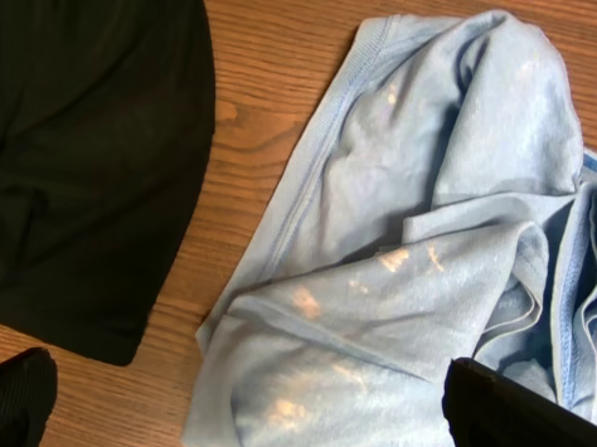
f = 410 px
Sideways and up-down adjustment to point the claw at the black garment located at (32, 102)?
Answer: The gripper is lined up with the black garment located at (32, 102) once it moves 12.9cm left and 3.4cm up.
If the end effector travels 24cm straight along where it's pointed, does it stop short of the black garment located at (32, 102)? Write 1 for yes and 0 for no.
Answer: 0
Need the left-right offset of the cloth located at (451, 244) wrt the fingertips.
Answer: The lateral offset of the cloth located at (451, 244) from the gripper fingertips is 9.9cm right.
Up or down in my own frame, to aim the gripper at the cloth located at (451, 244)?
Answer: In the gripper frame, pointing straight at the cloth located at (451, 244) requires the gripper to move down.
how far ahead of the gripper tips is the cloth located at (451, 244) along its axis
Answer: Ignoring sideways offset, the cloth located at (451, 244) is ahead of the fingertips along the gripper's pointing direction by 10.7cm.
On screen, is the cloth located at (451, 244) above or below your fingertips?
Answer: The cloth located at (451, 244) appears above the fingertips in the picture.
